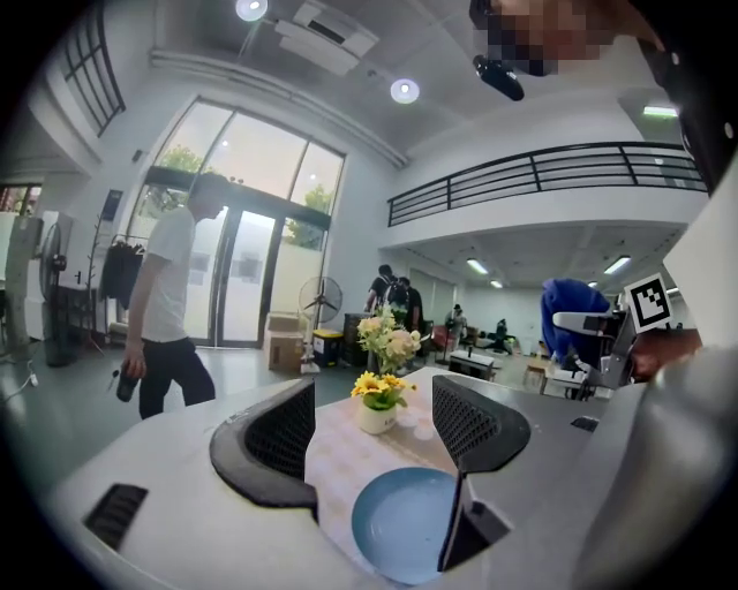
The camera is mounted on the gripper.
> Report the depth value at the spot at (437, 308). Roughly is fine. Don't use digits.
Twenty feet.
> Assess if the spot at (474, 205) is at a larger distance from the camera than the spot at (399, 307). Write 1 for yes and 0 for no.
1
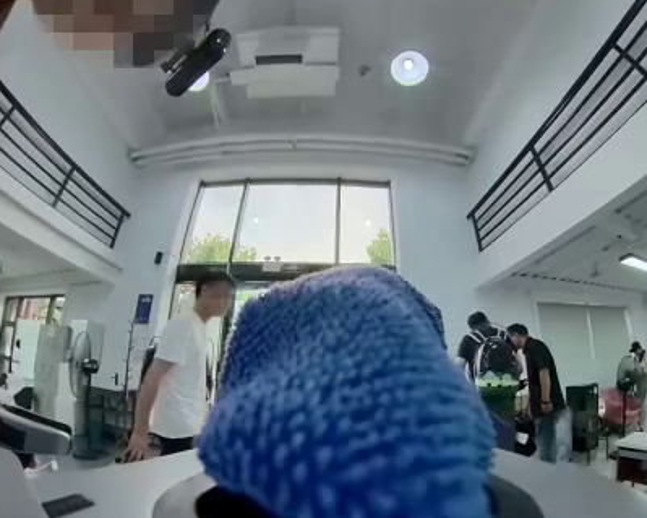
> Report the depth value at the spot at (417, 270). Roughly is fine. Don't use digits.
Eleven feet.
